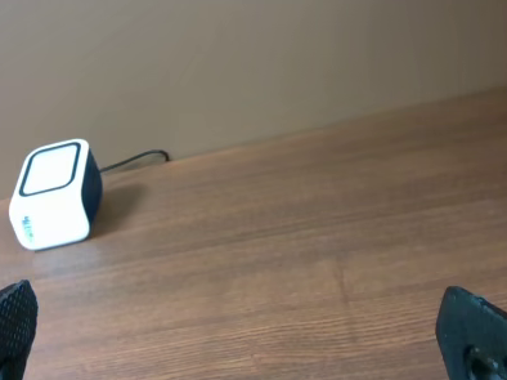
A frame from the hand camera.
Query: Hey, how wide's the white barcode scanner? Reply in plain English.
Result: roughly 11.0 cm
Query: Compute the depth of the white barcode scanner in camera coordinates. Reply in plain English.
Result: Approximately 48.6 cm.
